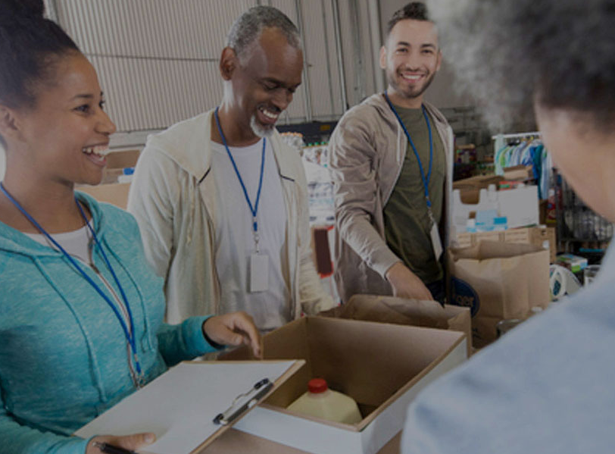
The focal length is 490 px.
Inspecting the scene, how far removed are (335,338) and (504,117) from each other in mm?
782

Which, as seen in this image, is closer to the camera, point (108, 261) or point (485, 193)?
point (108, 261)

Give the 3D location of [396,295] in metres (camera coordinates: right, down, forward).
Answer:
(0.25, 0.19, 1.40)

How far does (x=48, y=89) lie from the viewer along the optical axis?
0.85 metres

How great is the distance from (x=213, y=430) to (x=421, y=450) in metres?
0.37

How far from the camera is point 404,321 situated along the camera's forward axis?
1.20 metres

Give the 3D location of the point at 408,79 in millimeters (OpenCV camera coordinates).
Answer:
(351, -511, 1721)

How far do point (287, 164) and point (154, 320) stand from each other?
2.45ft

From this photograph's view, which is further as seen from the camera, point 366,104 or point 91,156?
point 366,104

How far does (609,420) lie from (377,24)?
7838 millimetres

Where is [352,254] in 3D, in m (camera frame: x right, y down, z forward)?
(0.16, 0.10, 1.76)

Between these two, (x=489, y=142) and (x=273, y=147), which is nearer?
(x=273, y=147)

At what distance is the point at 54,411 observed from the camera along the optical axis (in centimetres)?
81

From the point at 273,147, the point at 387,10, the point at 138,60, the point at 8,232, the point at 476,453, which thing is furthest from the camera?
the point at 387,10

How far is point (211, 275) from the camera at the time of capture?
1382mm

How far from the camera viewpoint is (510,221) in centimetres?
338

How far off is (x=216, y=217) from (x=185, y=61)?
16.0 ft

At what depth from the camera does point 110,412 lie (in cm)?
72

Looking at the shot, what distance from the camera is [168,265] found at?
55.5 inches

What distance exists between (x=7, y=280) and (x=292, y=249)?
2.80 feet

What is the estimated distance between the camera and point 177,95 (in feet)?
18.5

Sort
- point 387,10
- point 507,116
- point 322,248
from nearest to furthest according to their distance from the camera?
point 507,116 < point 322,248 < point 387,10

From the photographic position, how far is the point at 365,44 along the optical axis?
7440mm
